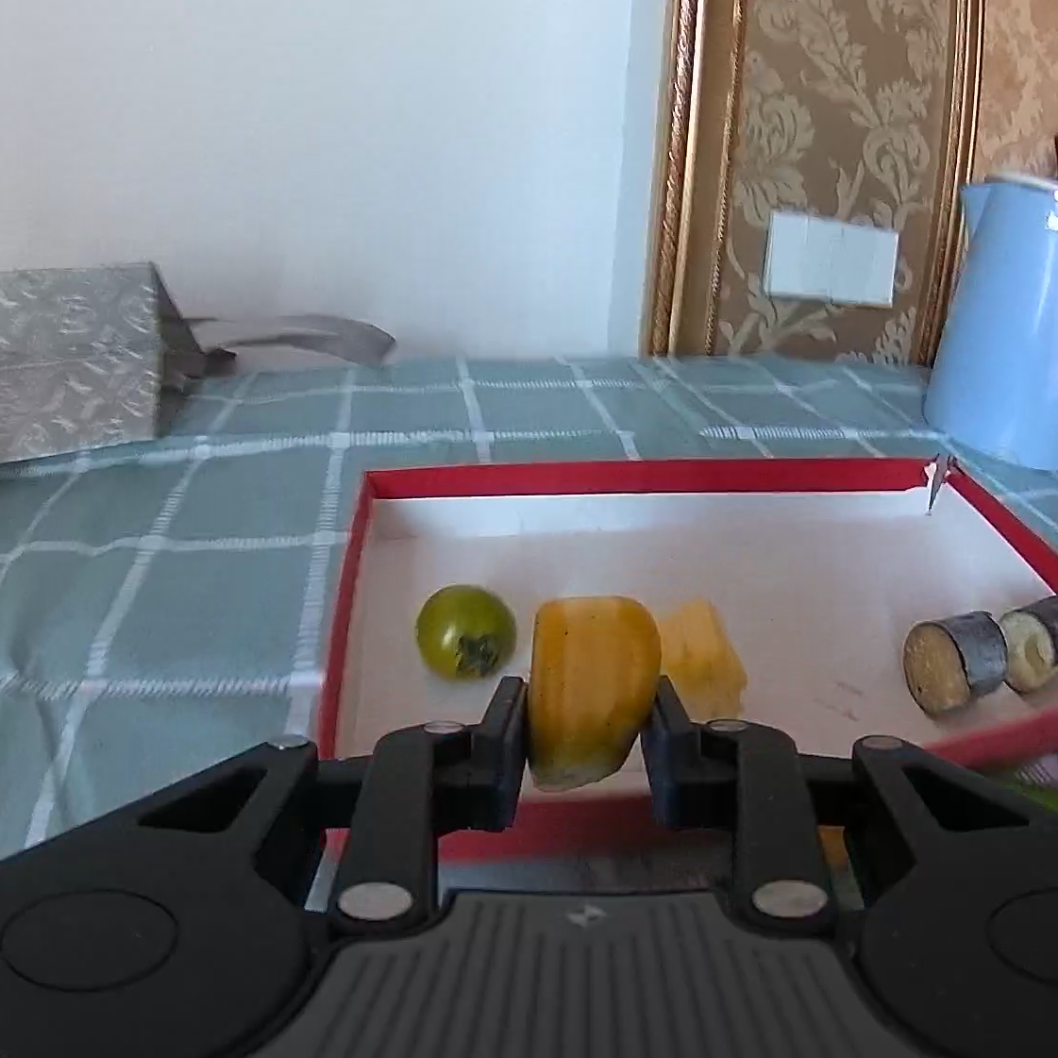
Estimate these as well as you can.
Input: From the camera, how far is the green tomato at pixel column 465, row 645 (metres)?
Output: 0.226 m
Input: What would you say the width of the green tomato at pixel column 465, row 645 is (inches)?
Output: 1.3 in
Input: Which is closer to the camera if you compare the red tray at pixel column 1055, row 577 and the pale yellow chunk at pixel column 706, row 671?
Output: The pale yellow chunk
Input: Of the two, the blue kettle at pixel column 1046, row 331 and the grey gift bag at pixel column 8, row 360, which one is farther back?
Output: The blue kettle
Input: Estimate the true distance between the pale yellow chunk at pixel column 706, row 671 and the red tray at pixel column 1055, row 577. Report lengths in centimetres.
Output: 19.9 cm
